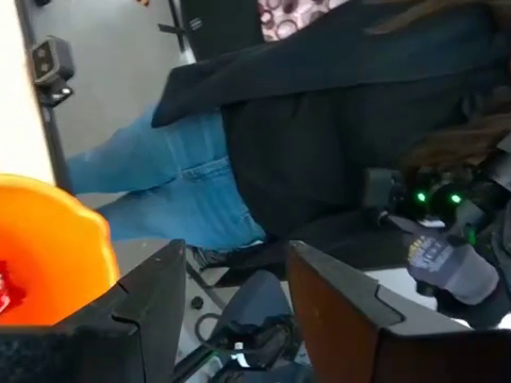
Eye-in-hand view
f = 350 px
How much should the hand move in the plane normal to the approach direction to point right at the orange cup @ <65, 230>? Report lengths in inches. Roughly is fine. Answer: 5 inches left / 3 inches down
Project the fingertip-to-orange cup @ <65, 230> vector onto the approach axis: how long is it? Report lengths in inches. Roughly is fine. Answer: 6 inches
